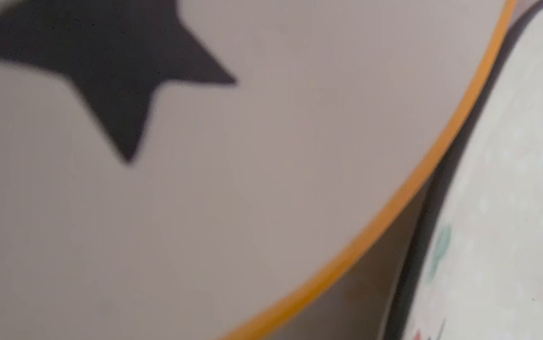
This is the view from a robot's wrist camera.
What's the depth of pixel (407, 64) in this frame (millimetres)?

64 millimetres.

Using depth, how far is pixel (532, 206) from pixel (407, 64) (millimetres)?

92 millimetres.

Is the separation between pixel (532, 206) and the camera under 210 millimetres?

Yes.

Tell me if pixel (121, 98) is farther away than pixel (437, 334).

No.

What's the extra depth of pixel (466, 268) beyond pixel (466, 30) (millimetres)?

36 millimetres.

